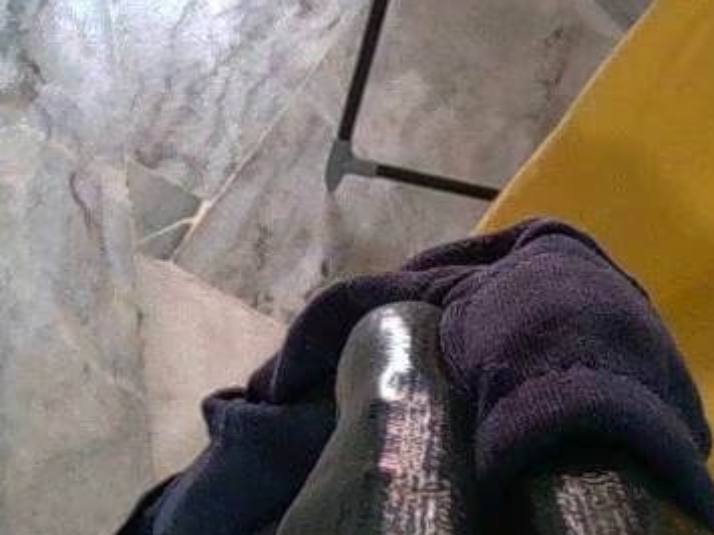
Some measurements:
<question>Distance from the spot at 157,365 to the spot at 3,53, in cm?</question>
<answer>41.8 centimetres</answer>
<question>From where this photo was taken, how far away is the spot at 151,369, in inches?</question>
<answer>32.2 inches</answer>
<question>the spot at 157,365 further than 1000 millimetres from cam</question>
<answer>no</answer>
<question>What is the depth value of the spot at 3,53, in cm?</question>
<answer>96.3 centimetres</answer>
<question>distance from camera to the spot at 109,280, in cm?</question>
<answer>85.5 centimetres</answer>
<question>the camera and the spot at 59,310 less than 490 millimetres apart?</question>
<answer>no</answer>
